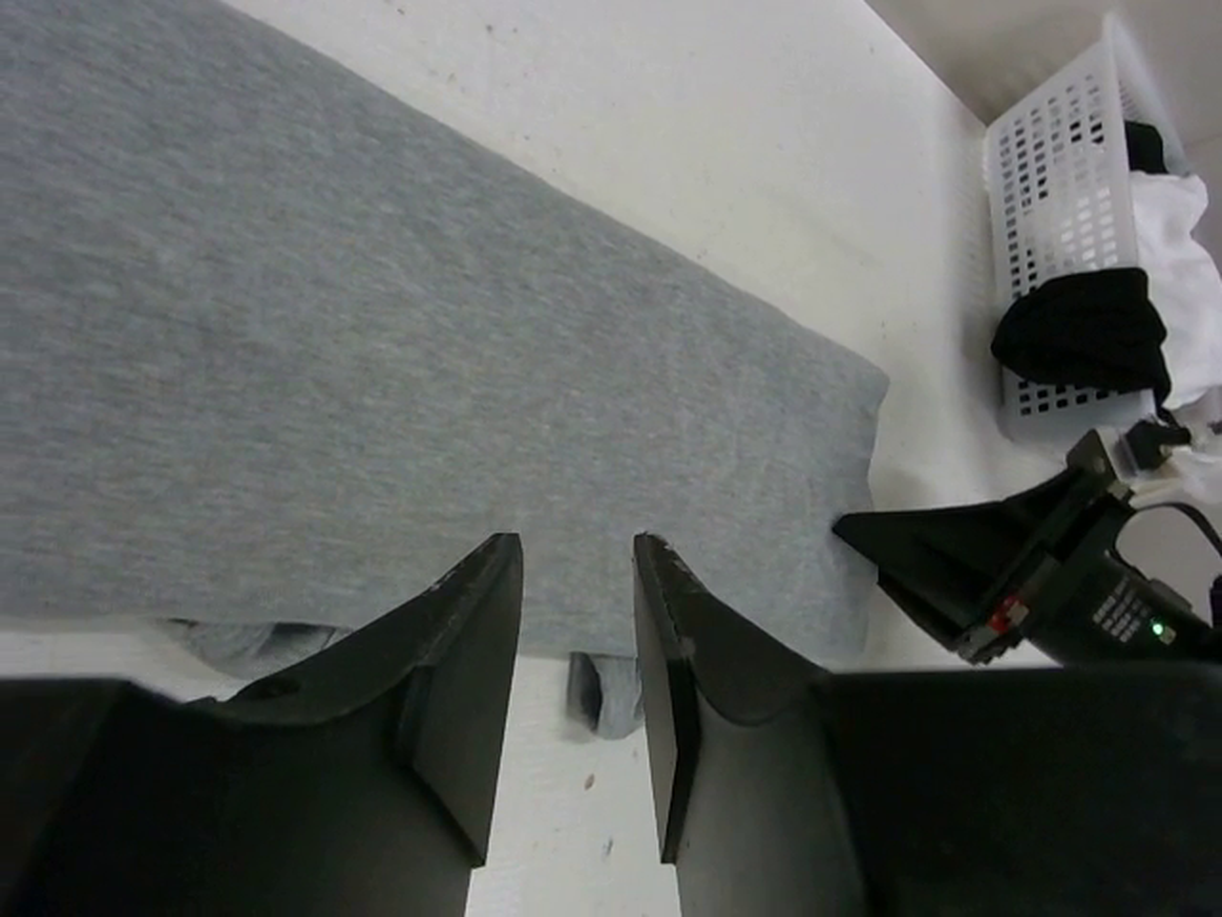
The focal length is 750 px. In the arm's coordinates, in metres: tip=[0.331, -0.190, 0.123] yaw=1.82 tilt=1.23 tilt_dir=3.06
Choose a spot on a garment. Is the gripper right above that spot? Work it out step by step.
Garment: pixel (319, 348)
Spot straight below the gripper: (346, 581)
Gap right in the image ≈ -0.015 m
Gap up in the image ≈ 0.071 m
Image right, in the arm's axes = (cos(yaw), sin(yaw)) = (cos(1.82), sin(1.82)) = (-0.247, 0.969)
Image up, in the arm's axes = (-sin(yaw), cos(yaw)) = (-0.969, -0.247)
Move = gap right × image right + gap up × image up = -0.015 × (-0.247, 0.969) + 0.071 × (-0.969, -0.247) = (-0.065, -0.032) m
Goal = tip + move = (0.331, -0.190) + (-0.065, -0.032) = (0.266, -0.222) m
Distance to move = √((-0.065)² + (-0.032)²) = 0.072 m
Lined up (within 0.02 m)? 0.072 ≥ 0.02, so no
